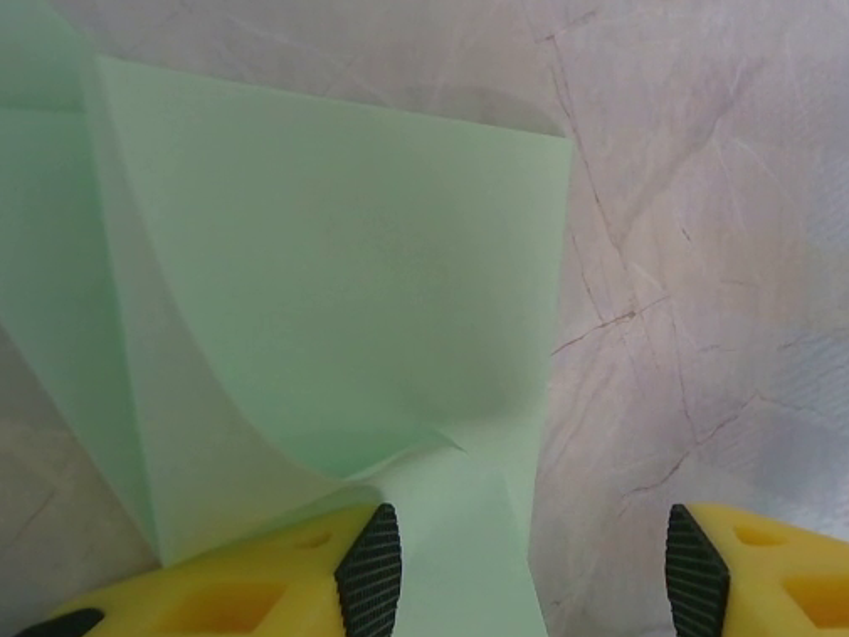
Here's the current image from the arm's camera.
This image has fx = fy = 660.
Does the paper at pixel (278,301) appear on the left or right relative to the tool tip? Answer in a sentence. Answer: It's left for the paper at pixel (278,301).
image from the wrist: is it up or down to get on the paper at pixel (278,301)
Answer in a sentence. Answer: Shift up.
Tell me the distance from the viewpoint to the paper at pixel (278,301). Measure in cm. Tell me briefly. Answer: Somewhere near 7.6 cm.
